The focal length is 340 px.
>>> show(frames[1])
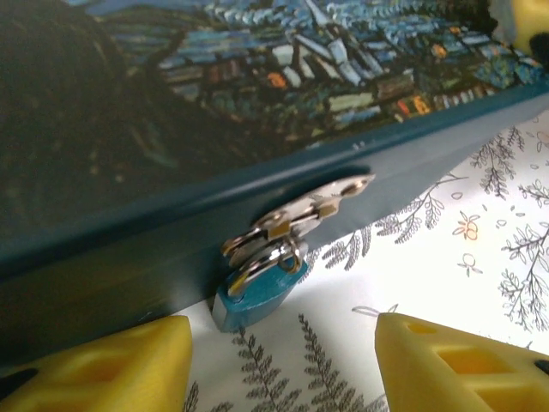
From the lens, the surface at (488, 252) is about 14.0cm away.
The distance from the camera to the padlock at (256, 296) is 8.8cm.
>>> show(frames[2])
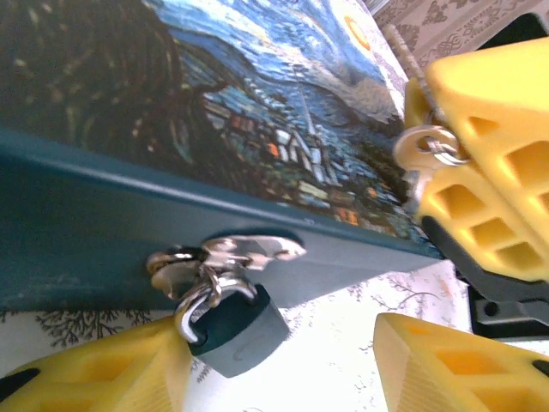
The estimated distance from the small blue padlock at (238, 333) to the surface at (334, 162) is 4.7cm.
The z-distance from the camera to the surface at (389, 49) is 65.3cm.
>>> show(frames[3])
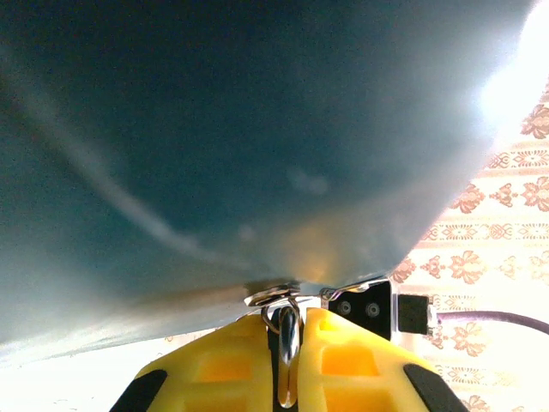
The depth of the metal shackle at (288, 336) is 7.4cm.
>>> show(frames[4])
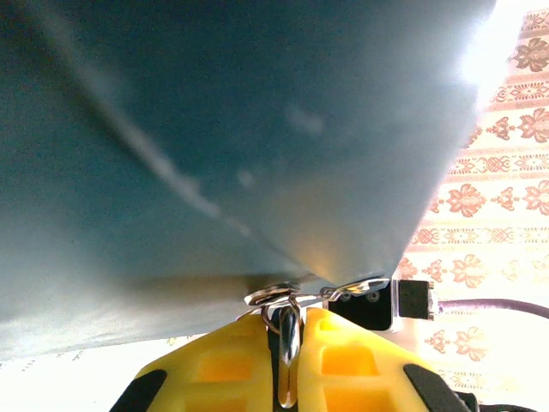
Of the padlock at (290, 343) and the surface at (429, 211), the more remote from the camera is the surface at (429, 211).
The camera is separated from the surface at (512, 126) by 65.6cm.
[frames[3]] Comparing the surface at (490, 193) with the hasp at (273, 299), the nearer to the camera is the hasp at (273, 299).
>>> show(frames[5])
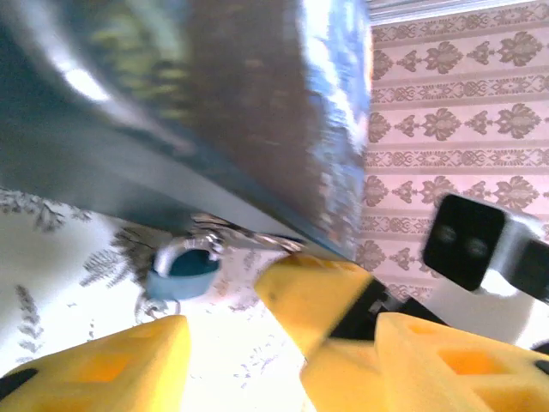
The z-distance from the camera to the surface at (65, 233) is 10.2cm.
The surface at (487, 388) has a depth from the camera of 5.8cm.
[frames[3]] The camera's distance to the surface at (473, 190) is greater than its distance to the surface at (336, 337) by 59.2cm.
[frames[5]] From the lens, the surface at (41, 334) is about 9.7cm away.
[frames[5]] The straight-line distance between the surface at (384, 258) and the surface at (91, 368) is 70.1cm.
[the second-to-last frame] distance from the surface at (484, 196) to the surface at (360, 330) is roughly 70.6cm
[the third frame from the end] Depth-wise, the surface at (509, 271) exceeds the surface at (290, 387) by 57.2cm.
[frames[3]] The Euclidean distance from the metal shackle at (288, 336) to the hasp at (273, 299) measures 1.3cm.
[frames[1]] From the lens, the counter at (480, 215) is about 14.9cm away.
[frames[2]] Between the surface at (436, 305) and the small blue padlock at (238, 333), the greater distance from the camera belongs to the surface at (436, 305).
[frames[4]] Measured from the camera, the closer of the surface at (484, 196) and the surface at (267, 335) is the surface at (267, 335).
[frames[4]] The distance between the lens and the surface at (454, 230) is 67.3cm.
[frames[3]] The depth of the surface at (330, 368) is 7.2cm.
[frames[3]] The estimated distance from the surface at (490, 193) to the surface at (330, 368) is 71.9cm.
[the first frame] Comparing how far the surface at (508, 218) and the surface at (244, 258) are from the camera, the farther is the surface at (508, 218).
